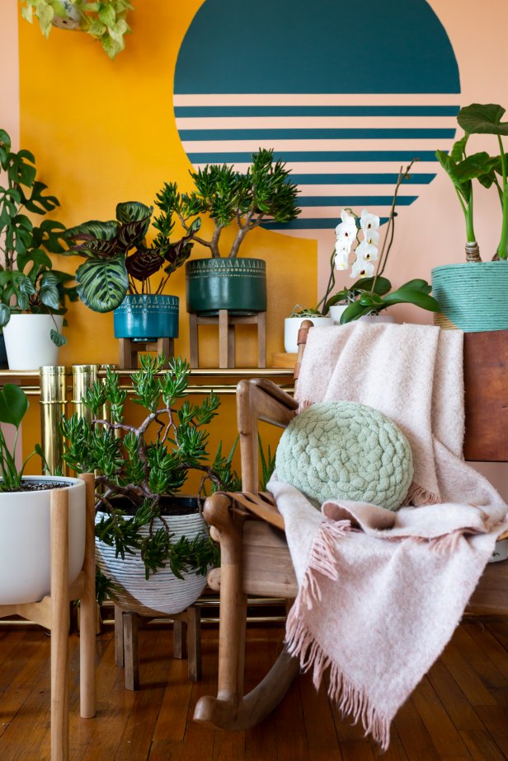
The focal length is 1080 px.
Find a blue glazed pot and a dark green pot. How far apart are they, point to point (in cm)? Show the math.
Blue glazed pot: pixel (147, 317), depth ≈ 344.7 cm
Dark green pot: pixel (226, 286), depth ≈ 344.9 cm
Offset across the image ≈ 27.2 cm
Depth offset = 344.9 - 344.7 = 0.2 cm
Total distance = sqrt(offset across the image^2 + depth offset^2) = sqrt(27.2^2 + 0.2^2) = 27.2 cm
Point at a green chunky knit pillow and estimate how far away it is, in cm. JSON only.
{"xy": [345, 455], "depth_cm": 269.3}
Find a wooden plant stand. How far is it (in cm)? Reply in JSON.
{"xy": [180, 641], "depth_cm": 317.9}
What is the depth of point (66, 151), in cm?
370.6
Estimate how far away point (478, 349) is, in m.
2.93
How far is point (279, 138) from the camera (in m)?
3.69
